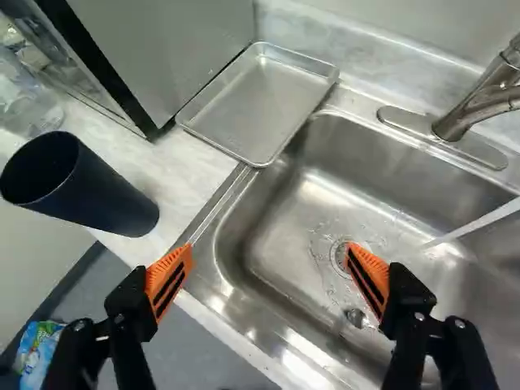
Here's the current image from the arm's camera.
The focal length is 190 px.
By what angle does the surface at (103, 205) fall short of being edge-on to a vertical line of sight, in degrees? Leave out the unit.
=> 5
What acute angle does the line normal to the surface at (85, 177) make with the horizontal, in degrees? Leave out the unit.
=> 4
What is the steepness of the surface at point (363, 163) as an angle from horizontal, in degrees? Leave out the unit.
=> 80
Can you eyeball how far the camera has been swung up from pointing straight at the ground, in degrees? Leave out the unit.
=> 25
